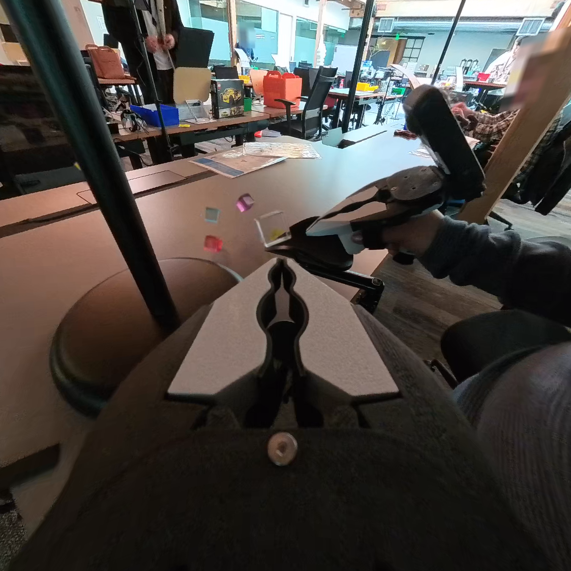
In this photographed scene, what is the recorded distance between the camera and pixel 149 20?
146.8cm

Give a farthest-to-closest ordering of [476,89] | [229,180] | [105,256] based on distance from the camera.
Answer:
1. [476,89]
2. [229,180]
3. [105,256]

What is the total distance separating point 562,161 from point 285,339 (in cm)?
253.7

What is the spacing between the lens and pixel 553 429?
0.535 feet

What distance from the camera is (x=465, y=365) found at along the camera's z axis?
2.137 feet

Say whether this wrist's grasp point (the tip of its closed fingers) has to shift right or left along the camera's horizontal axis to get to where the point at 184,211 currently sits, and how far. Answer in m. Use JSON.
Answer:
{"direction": "left", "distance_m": 0.237}

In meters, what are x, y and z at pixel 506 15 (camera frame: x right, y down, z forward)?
(3.769, -4.589, 4.078)

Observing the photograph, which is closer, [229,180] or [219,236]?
[219,236]

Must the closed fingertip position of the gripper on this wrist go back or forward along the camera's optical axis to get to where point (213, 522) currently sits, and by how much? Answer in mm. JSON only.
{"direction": "back", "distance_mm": 111}

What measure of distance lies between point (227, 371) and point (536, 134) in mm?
2252

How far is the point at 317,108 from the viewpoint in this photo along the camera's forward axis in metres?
2.69

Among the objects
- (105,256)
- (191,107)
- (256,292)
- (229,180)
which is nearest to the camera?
(256,292)

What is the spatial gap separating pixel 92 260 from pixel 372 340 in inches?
19.56

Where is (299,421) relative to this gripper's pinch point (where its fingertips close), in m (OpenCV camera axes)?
(0.015, 0.158, 0.101)

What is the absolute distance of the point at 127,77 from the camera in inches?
132.95

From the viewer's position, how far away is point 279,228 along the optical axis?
0.35m

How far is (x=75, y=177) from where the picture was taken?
3.999 ft

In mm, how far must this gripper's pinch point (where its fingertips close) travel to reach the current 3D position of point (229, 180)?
665

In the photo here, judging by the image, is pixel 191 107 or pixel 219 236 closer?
pixel 219 236

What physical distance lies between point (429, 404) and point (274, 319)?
11.36 inches

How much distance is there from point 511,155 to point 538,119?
19.7 cm

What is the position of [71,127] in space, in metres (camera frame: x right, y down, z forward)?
(-0.146, -0.108, 0.163)

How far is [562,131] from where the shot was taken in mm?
1704

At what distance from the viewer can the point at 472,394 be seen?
24.5 cm

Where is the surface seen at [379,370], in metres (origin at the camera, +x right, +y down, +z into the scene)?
(0.028, 0.025, 0.071)

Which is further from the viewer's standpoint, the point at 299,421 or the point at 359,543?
the point at 299,421

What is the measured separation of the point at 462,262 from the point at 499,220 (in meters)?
2.88
